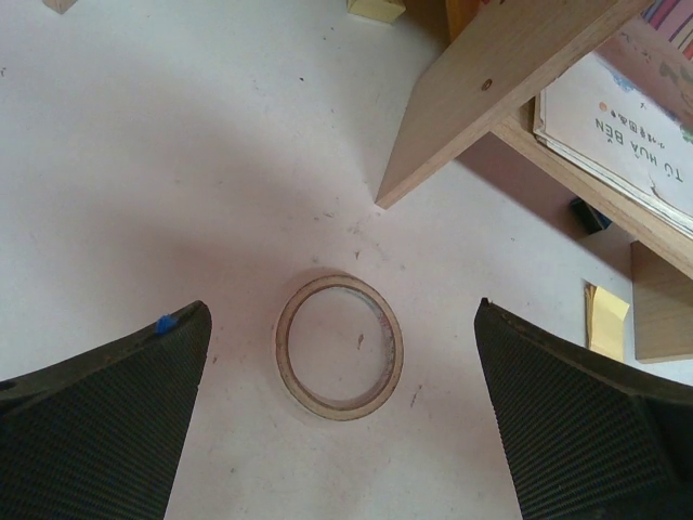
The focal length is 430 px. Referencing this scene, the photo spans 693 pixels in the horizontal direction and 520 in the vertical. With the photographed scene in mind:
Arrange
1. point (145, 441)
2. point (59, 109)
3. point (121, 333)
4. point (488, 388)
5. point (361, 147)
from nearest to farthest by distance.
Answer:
point (145, 441)
point (488, 388)
point (121, 333)
point (59, 109)
point (361, 147)

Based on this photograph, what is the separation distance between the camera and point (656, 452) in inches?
2.43

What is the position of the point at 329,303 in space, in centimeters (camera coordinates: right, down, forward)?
(-1.2, 3.0, 28.9)

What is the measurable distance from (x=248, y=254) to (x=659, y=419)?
0.241 meters

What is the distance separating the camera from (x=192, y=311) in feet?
0.438

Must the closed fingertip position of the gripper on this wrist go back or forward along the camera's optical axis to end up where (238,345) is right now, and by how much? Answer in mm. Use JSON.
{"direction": "forward", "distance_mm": 103}

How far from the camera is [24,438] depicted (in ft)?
0.211

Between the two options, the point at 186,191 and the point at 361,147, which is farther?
the point at 361,147

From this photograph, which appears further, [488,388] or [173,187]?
[173,187]

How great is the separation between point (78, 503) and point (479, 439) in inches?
11.31

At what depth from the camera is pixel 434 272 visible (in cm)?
34.2

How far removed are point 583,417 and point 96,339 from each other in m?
0.224

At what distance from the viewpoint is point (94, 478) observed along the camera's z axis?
8.2 centimetres

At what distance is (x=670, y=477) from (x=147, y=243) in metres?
0.251

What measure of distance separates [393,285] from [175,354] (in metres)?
0.217

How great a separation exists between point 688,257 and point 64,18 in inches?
17.48

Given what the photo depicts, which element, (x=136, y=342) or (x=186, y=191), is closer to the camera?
(x=136, y=342)

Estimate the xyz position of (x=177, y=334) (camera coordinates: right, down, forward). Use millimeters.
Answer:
(-48, 21, 120)

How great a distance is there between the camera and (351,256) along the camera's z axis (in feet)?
1.017

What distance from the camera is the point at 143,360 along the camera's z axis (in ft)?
0.331

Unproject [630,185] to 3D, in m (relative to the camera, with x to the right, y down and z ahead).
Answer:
(0.174, -0.045, 0.259)

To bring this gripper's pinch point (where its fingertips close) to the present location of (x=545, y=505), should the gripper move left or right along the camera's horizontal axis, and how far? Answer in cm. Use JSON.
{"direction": "right", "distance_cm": 4.8}

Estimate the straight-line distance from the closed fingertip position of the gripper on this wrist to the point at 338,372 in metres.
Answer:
0.138

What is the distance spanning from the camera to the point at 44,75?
25.0 centimetres

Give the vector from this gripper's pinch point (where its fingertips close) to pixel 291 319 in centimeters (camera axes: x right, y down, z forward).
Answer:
(-3.3, 2.0, 12.0)

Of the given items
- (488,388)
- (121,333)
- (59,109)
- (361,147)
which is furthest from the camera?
(361,147)

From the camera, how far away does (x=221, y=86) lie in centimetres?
30.5
